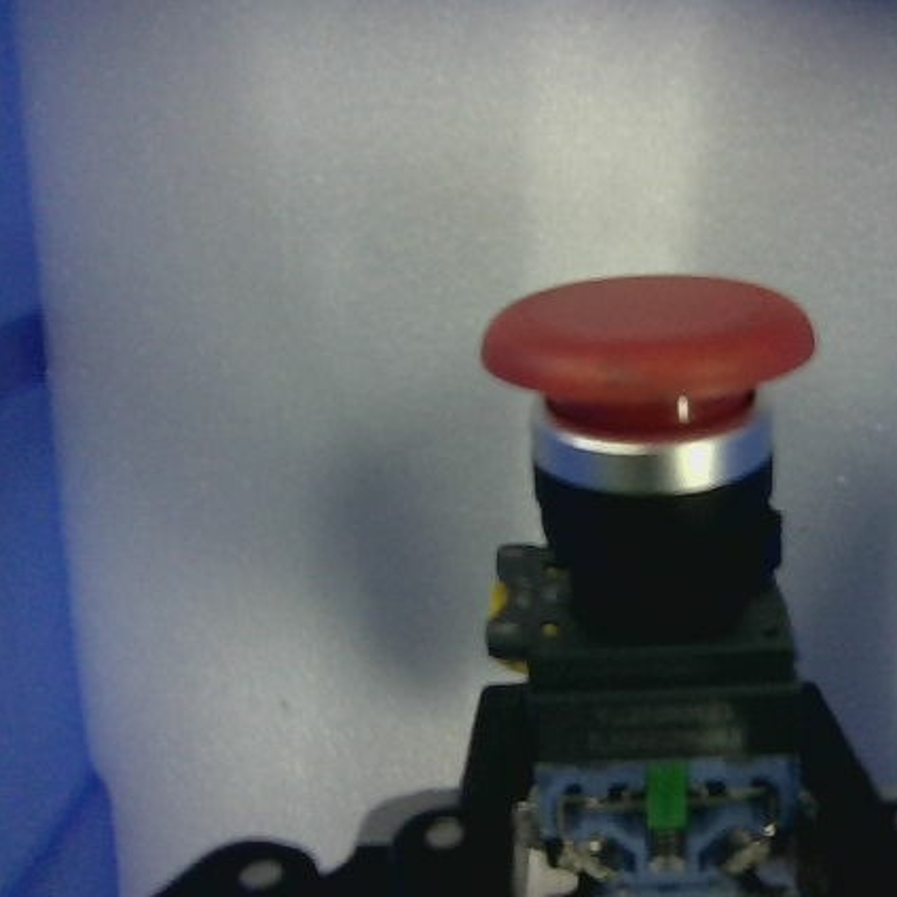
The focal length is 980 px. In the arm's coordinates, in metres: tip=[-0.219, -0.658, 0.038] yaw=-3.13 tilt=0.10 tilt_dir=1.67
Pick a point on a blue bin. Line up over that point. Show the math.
Blue bin: at (3, 811)
Spot straight below the gripper: (649, 743)
Offset right in the picture ~ -0.097 m
Offset up in the picture ~ 0.000 m
Picture right, in the arm's axes = (cos(yaw), sin(yaw)) = (cos(-3.13), sin(-3.13)) = (-1.000, -0.012)
Picture up, in the arm's axes = (-sin(yaw), cos(yaw)) = (0.012, -1.000)
Move = offset right * picture right + offset up * picture up = -0.097 * (-1.000, -0.012) + 0.000 * (0.012, -1.000) = (0.097, 0.001) m
Target = tip + move = (-0.219, -0.658) + (0.097, 0.001) = (-0.122, -0.657) m
Length of the move = sqrt(0.097**2 + 0.001**2) = 0.097 m
Lined up already (within 0.02 m)? 0.097 >= 0.02, so no
